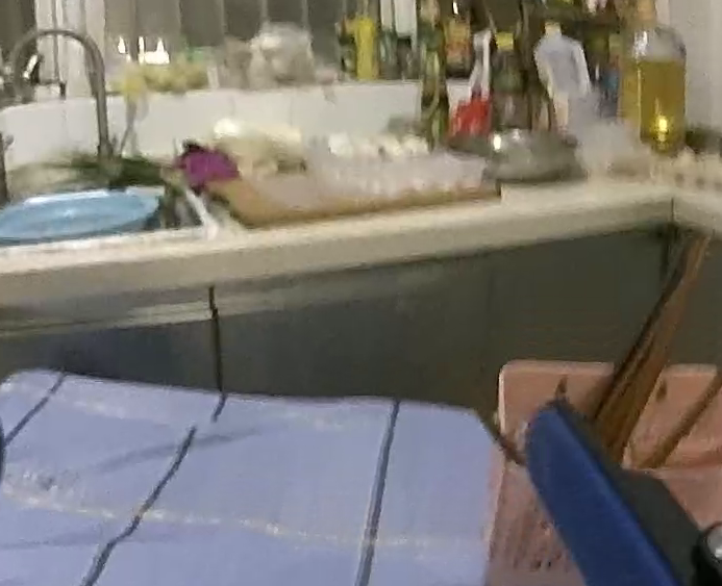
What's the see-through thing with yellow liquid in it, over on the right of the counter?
A bottle, probably of cooking oil
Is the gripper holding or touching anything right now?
It doesn't appear to be holding anything, though only part of the blue and black gripper is in view.
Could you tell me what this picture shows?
It's a blurry view of a kitchen with a cluttered counter along the back, a pale blue surface with dark lines in front, and a pink plastic container beside it.
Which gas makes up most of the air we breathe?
Nitrogen
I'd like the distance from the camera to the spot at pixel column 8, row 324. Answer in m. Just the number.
0.649
